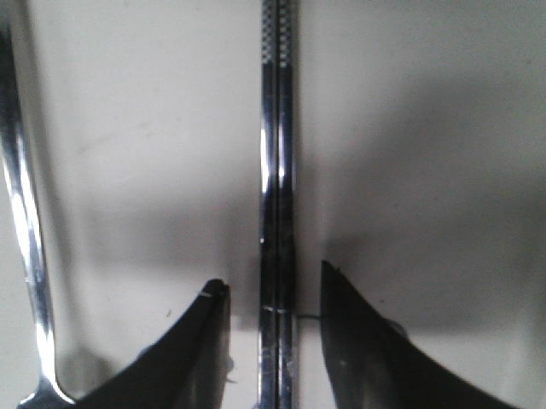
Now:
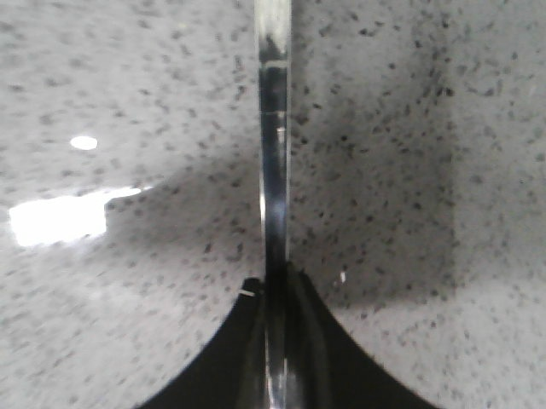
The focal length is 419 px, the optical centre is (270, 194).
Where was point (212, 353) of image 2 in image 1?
on the gripper
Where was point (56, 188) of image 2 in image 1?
out of view
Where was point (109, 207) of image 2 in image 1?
out of view
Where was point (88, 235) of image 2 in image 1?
out of view
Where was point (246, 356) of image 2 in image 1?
on the gripper
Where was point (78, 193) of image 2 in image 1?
out of view
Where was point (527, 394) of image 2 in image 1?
out of view
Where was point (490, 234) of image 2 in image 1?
out of view
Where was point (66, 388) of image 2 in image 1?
out of view
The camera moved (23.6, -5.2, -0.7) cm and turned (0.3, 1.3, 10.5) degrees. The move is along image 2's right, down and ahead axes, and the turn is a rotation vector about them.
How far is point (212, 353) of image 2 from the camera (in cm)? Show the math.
In image 1: it moves with the camera, so can't triangulate
Depth by eye ≈ 7.7 cm
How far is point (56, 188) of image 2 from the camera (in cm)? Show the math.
In image 1: out of view, so can't triangulate
Depth by eye ≈ 12.0 cm
